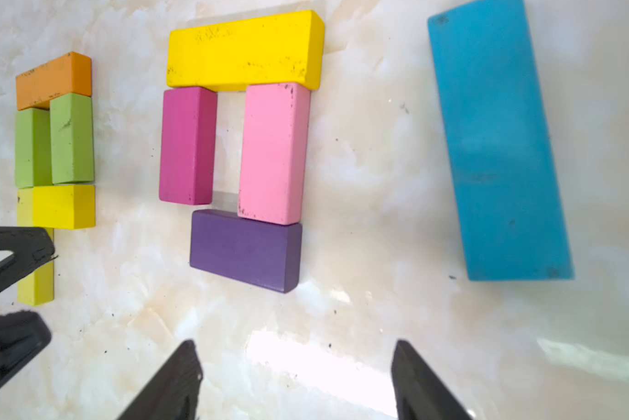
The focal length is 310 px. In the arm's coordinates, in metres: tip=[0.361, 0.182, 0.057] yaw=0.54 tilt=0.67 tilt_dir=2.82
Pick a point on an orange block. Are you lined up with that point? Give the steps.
Orange block: pixel (61, 77)
Spot straight below the gripper: (354, 312)
Offset right in the picture: about -0.220 m
Offset up in the picture: about 0.132 m
Picture right, in the arm's axes = (cos(yaw), sin(yaw)) = (cos(0.54), sin(0.54)) = (0.858, 0.514)
Picture up, in the arm's axes = (-sin(yaw), cos(yaw)) = (-0.514, 0.858)
Move = offset right * picture right + offset up * picture up = -0.220 * (0.858, 0.514) + 0.132 * (-0.514, 0.858) = (-0.257, 0.000) m
Goal = tip + move = (0.361, 0.182) + (-0.257, 0.000) = (0.104, 0.182) m
Distance to move = sqrt((-0.257)^2 + 0.000^2) = 0.257 m
Lined up (within 0.02 m)? 0.257 >= 0.02, so no
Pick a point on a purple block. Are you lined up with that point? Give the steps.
Purple block: pixel (244, 249)
Spot straight below the gripper: (354, 312)
Offset right in the picture: about -0.050 m
Offset up in the picture: about 0.025 m
Picture right, in the arm's axes = (cos(yaw), sin(yaw)) = (cos(0.54), sin(0.54)) = (0.858, 0.514)
Picture up, in the arm's axes = (-sin(yaw), cos(yaw)) = (-0.514, 0.858)
Move = offset right * picture right + offset up * picture up = -0.050 * (0.858, 0.514) + 0.025 * (-0.514, 0.858) = (-0.056, -0.004) m
Goal = tip + move = (0.361, 0.182) + (-0.056, -0.004) = (0.305, 0.178) m
Distance to move = sqrt((-0.056)^2 + (-0.004)^2) = 0.056 m
Lined up (within 0.02 m)? 0.056 >= 0.02, so no
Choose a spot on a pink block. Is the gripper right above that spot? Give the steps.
Pink block: pixel (278, 104)
Spot straight below the gripper: (354, 312)
Offset right in the picture: about -0.030 m
Offset up in the picture: about 0.089 m
Picture right, in the arm's axes = (cos(yaw), sin(yaw)) = (cos(0.54), sin(0.54)) = (0.858, 0.514)
Picture up, in the arm's axes = (-sin(yaw), cos(yaw)) = (-0.514, 0.858)
Move = offset right * picture right + offset up * picture up = -0.030 * (0.858, 0.514) + 0.089 * (-0.514, 0.858) = (-0.071, 0.061) m
Goal = tip + move = (0.361, 0.182) + (-0.071, 0.061) = (0.290, 0.243) m
Distance to move = sqrt((-0.071)^2 + 0.061^2) = 0.094 m
Lined up (within 0.02 m)? 0.094 >= 0.02, so no
